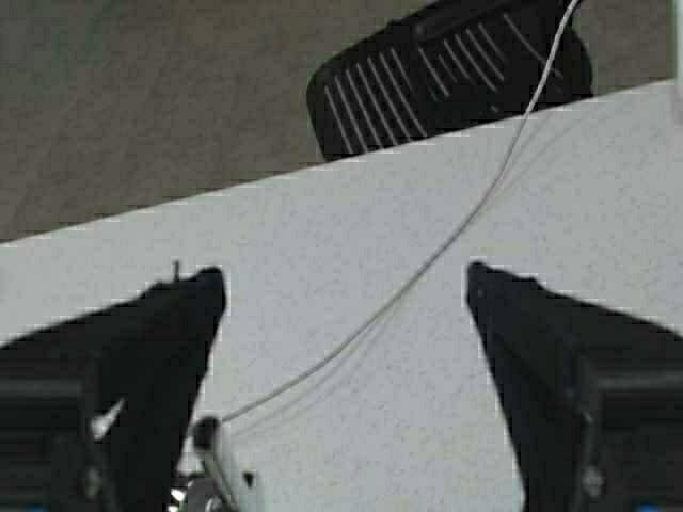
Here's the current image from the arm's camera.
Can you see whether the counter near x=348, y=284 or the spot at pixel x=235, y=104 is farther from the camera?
the spot at pixel x=235, y=104

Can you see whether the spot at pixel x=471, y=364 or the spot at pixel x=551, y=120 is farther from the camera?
the spot at pixel x=551, y=120

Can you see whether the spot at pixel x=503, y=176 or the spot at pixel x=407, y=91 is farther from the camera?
the spot at pixel x=407, y=91

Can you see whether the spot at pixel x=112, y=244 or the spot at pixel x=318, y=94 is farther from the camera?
the spot at pixel x=318, y=94

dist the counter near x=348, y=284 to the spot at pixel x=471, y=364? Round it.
about 13 centimeters

